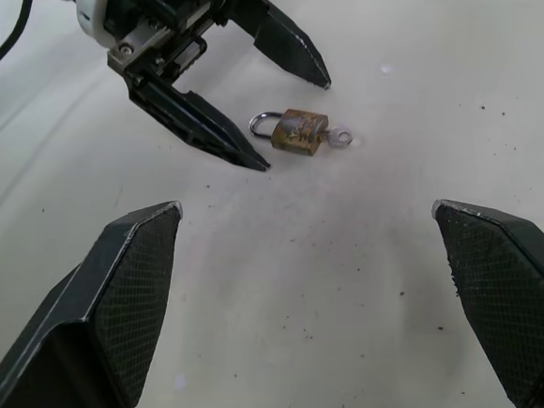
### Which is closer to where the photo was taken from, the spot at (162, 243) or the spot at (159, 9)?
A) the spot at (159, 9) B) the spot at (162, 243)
B) the spot at (162, 243)

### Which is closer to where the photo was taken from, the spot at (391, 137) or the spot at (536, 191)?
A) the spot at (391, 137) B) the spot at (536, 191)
B) the spot at (536, 191)

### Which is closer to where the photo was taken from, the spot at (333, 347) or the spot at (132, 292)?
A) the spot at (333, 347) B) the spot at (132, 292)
B) the spot at (132, 292)

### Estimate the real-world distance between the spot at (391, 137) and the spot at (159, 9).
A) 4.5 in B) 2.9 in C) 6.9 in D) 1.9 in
A) 4.5 in

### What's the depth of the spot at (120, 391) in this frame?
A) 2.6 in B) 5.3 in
A) 2.6 in

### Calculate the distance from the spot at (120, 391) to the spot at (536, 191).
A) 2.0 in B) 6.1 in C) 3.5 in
B) 6.1 in

